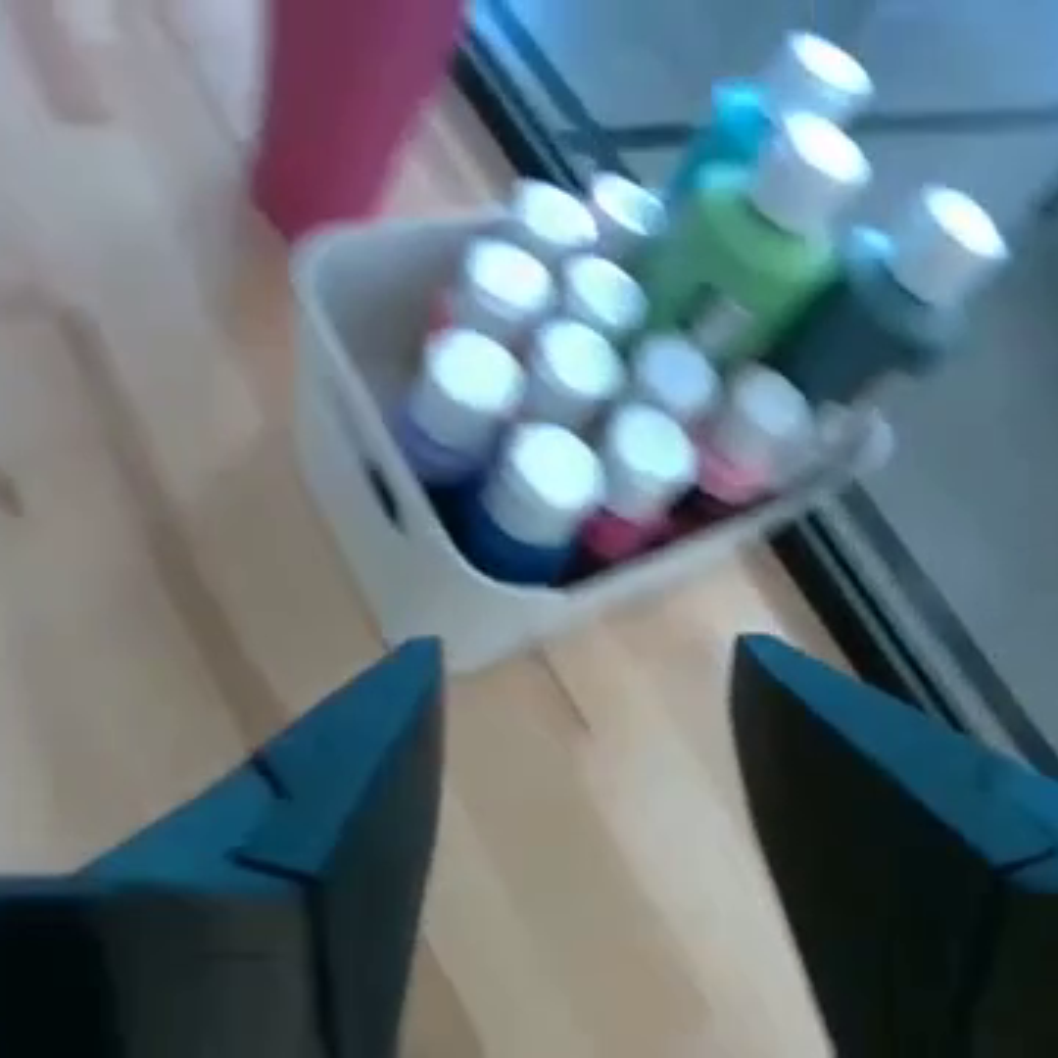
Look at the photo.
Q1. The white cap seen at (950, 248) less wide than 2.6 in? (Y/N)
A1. Y.

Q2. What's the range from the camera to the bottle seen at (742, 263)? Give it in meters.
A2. 0.286 m.

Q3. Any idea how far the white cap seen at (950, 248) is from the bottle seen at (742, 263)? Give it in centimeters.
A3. 6.0 cm.

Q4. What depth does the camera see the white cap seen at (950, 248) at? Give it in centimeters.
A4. 28.0 cm.

